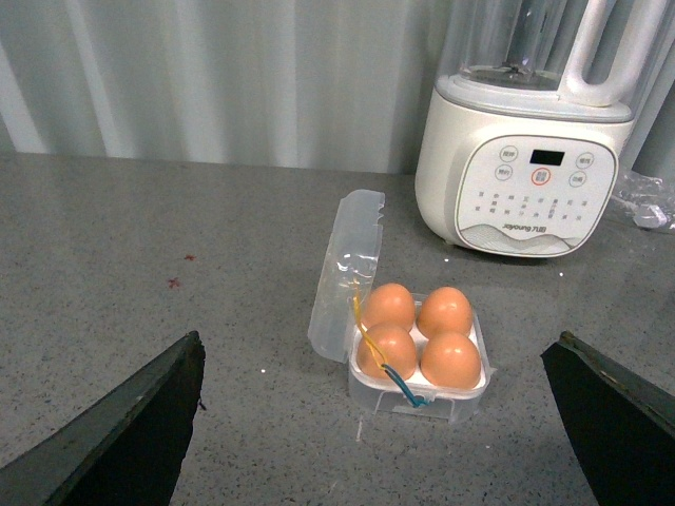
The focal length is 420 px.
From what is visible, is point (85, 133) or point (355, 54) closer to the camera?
point (355, 54)

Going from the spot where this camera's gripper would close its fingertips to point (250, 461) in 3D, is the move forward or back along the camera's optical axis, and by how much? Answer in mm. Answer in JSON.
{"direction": "forward", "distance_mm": 164}

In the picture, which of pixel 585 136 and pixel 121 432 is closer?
pixel 121 432

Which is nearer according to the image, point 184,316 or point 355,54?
point 184,316

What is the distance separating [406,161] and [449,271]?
0.271 meters

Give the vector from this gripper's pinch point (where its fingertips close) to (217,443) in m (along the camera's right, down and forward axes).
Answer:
(-0.087, 0.099, 0.173)

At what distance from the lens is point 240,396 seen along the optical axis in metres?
0.307

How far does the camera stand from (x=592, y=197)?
16.31 inches

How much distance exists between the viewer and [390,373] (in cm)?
27.7

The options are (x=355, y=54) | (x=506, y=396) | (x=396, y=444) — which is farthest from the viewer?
(x=355, y=54)

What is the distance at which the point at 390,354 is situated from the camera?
0.284 m

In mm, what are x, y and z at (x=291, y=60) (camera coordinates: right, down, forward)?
(-67, -292, 617)

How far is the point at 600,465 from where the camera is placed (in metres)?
0.083

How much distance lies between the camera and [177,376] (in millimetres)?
84

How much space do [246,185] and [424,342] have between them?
0.445 metres

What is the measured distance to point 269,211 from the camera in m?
0.583

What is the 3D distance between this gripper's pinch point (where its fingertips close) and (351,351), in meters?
0.198

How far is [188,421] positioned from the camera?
0.299 ft

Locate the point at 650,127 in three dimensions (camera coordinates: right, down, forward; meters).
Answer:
(0.463, -0.196, 0.617)

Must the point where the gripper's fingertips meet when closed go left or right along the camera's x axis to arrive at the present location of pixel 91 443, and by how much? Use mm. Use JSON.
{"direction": "left", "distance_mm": 47}

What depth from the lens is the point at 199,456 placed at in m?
0.266

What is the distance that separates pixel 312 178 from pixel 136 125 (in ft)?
0.971

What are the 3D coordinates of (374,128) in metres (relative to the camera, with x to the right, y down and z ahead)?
(0.059, -0.205, 0.658)

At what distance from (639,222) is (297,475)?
58.4 centimetres

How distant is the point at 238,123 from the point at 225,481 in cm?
54.6

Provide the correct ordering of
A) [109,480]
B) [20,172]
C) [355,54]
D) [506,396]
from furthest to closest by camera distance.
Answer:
1. [20,172]
2. [355,54]
3. [506,396]
4. [109,480]

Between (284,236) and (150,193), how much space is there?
9.57 inches
